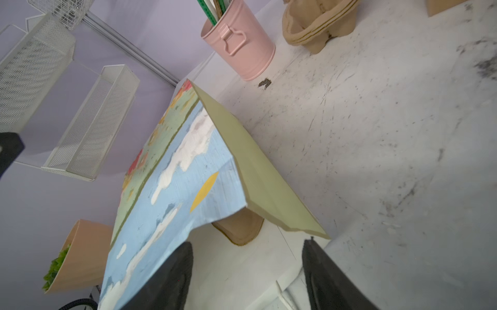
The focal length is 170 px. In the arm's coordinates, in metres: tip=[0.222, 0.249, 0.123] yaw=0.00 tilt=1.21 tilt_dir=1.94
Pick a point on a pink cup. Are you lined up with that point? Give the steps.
Pink cup: at (239, 39)
Spot straight below the gripper: (325, 259)
Error right in the image ≈ -0.034 m
Error up in the image ≈ 0.299 m
Image right, in the arm's axes = (cos(yaw), sin(yaw)) = (cos(0.00), sin(0.00)) = (1.000, 0.000)
Image up, in the arm's axes = (-sin(yaw), cos(yaw)) = (0.000, 1.000)
Move = error right × image right + error up × image up = -0.034 × (1.000, 0.000) + 0.299 × (0.000, 1.000) = (-0.034, 0.299) m
New position = tip + move = (0.222, 0.249) + (-0.034, 0.299) = (0.188, 0.548) m
Distance to move = √((-0.034)² + 0.299²) = 0.301 m
Lined up (within 0.02 m)? 0.301 ≥ 0.02, so no
